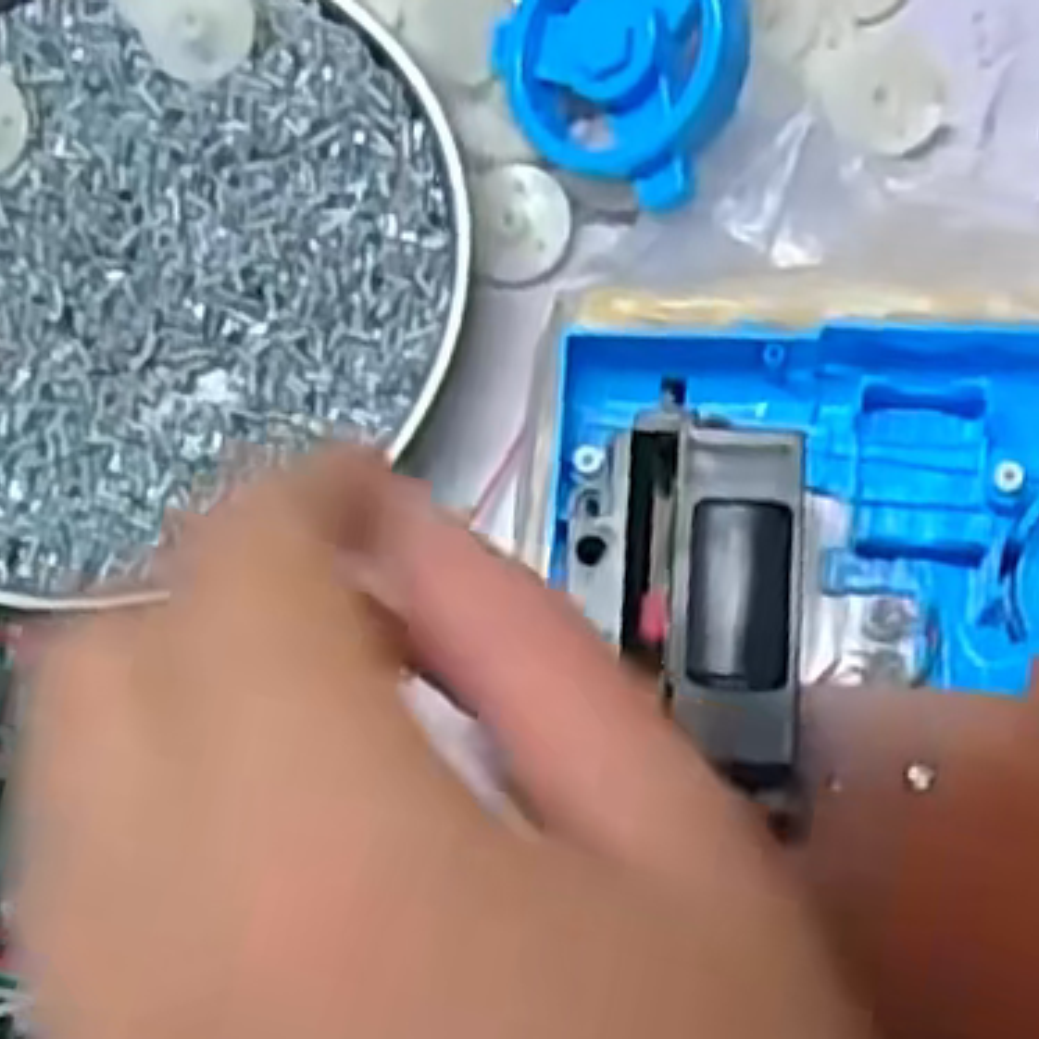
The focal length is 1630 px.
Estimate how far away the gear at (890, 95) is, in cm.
32.6
